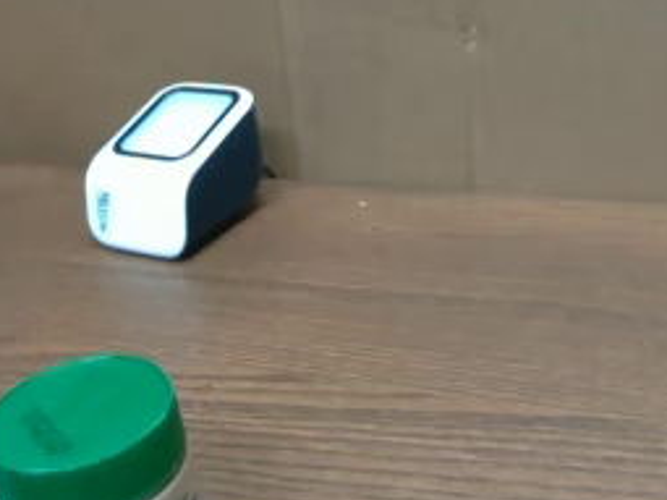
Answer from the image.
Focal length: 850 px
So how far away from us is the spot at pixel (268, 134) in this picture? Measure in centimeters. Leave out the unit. 70.0
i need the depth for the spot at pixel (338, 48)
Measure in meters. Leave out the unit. 0.642
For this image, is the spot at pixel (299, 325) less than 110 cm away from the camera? Yes.
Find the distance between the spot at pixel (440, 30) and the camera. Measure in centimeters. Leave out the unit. 60.5
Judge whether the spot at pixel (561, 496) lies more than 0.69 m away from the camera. No.
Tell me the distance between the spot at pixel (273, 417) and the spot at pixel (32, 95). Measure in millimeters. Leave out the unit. 503
